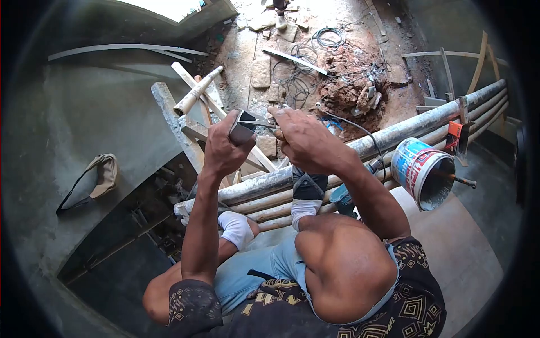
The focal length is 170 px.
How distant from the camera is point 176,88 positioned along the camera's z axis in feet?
4.883

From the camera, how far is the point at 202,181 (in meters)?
0.310

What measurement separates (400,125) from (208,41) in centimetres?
198.6

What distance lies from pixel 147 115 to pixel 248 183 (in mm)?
1030

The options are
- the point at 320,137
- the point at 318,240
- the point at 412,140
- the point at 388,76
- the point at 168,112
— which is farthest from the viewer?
the point at 388,76

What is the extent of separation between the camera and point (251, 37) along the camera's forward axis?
4.857 feet

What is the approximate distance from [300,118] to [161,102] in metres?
0.583

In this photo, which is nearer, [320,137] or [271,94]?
[320,137]

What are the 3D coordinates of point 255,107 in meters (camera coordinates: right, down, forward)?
(-0.096, -0.659, 1.898)

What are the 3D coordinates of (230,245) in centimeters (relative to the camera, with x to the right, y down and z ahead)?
(-10.2, 24.8, 48.9)

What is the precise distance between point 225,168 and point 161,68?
153.8cm

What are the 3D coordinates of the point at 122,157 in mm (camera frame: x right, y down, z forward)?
(-867, -51, 799)

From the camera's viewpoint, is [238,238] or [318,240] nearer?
[318,240]

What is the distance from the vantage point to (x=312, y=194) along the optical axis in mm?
512

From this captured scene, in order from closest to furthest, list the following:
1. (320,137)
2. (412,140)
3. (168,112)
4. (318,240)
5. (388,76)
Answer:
(318,240) → (320,137) → (412,140) → (168,112) → (388,76)

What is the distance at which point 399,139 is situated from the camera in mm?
441

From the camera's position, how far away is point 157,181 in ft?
7.680

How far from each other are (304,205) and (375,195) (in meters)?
0.279

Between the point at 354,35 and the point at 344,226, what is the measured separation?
6.637 feet

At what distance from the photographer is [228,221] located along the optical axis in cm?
56.2

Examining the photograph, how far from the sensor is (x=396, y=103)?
1.582 m

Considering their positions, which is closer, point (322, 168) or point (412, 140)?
point (322, 168)

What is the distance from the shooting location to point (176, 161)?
2.345m
